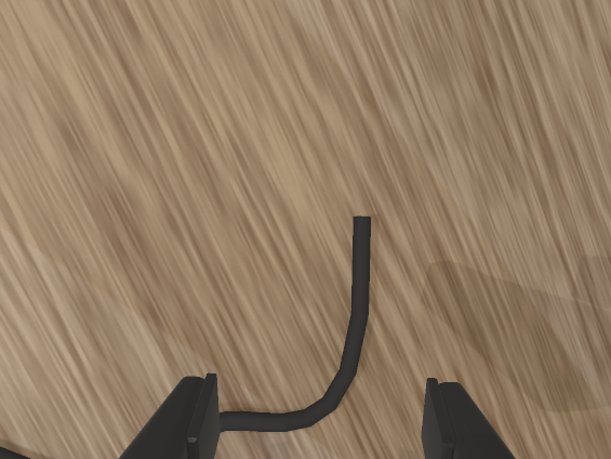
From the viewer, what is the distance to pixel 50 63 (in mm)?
186

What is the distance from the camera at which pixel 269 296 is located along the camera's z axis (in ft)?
0.684

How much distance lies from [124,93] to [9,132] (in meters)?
0.037

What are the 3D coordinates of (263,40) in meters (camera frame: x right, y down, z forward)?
(-0.014, -0.064, 0.201)

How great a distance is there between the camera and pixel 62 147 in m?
0.189

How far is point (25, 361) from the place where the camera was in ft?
0.627

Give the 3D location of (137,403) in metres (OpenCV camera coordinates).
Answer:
(-0.056, 0.058, 0.200)

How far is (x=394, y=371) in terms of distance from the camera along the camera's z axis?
8.75 inches

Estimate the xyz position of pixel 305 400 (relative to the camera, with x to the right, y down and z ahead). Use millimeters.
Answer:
(0, 62, 215)

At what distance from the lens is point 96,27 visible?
18.8 centimetres

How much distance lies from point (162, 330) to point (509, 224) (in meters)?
0.136

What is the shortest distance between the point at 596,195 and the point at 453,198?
0.064m

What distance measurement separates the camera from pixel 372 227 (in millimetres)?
216

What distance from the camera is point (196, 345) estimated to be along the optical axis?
0.668 feet

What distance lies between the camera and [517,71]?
0.225 metres
